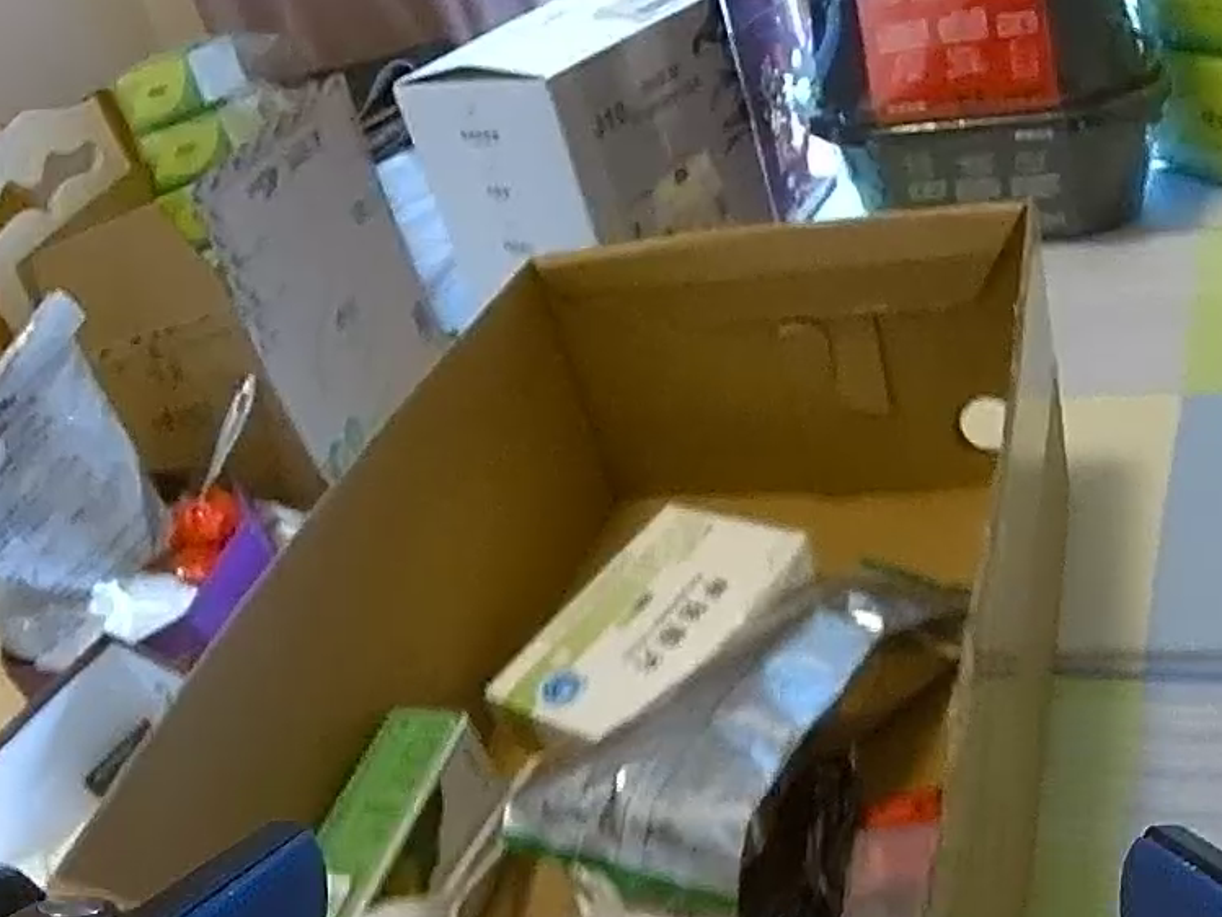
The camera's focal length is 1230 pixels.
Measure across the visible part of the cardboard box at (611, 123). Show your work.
True size ≈ 17.8 cm
Opposite edges: (427, 175), (740, 87)
Size in the image = √((740 - 427)² + (175 - 87)²) = 325 px
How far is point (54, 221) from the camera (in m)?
1.324
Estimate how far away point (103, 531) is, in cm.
111.6
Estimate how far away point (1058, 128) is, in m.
0.611
